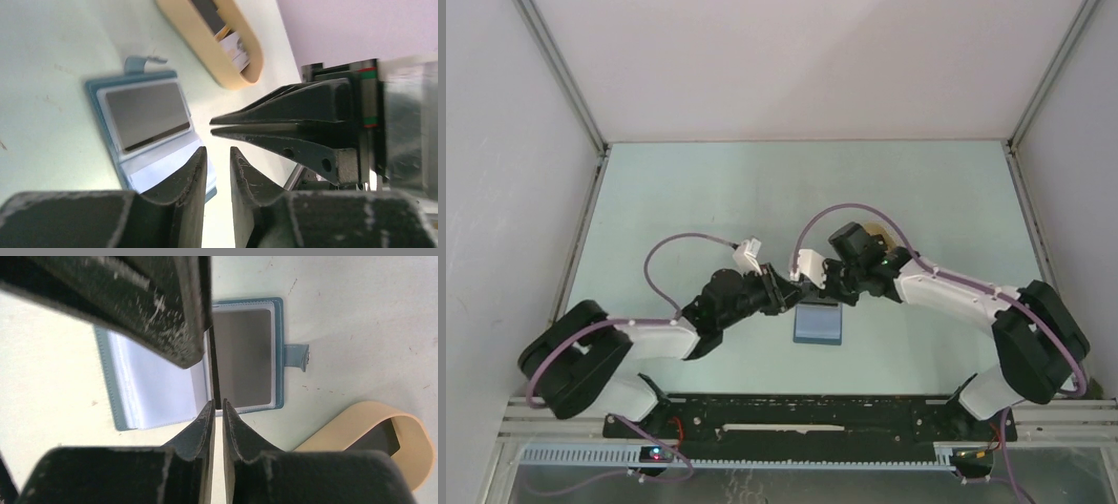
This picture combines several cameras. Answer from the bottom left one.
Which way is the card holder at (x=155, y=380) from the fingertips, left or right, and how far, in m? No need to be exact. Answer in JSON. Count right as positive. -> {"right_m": -0.06}
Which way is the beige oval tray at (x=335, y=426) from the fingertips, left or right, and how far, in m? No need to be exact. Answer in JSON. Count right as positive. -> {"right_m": 0.11}
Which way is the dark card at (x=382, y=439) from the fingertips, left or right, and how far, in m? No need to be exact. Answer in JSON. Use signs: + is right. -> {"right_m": 0.17}
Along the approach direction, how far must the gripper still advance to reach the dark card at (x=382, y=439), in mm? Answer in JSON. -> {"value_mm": 14}
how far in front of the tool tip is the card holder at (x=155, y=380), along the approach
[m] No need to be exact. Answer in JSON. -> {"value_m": 0.04}
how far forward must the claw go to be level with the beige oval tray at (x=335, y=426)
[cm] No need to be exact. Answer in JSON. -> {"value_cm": 2}
